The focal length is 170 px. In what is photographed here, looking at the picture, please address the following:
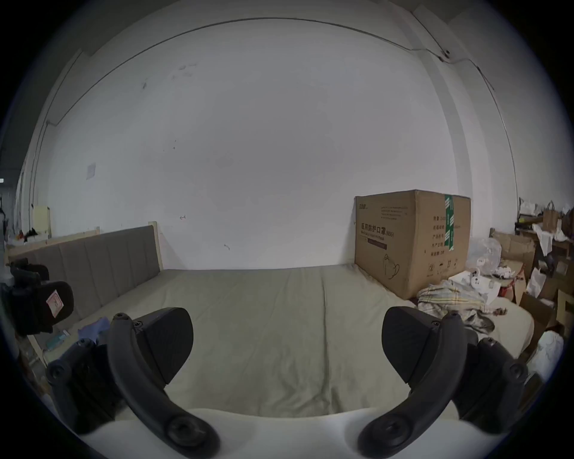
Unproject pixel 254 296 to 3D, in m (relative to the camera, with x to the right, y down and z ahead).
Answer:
(-0.152, 0.319, 0.759)

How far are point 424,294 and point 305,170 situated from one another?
3.261 ft

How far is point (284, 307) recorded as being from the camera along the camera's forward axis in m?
0.666

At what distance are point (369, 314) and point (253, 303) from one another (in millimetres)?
488

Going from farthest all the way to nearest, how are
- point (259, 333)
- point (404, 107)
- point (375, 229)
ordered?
1. point (404, 107)
2. point (375, 229)
3. point (259, 333)

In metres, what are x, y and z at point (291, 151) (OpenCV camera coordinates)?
(0.035, -0.536, 1.081)

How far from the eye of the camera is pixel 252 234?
1133 mm

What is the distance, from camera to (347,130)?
107.0 centimetres

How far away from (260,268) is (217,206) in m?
0.520

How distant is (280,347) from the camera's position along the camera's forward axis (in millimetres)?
432

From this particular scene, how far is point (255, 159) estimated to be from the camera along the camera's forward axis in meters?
1.074

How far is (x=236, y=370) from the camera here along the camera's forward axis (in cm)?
33.2

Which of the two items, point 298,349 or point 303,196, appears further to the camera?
point 303,196

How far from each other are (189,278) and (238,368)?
798mm

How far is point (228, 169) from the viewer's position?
1.070m

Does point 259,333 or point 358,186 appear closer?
point 259,333

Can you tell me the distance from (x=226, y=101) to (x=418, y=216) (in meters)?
1.423

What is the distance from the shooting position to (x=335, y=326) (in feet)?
1.688

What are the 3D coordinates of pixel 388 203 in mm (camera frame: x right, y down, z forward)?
(522, -138, 767)

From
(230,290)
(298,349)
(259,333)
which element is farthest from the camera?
(230,290)

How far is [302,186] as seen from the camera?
1118 millimetres

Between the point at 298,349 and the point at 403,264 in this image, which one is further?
the point at 403,264

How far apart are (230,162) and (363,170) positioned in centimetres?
94.5
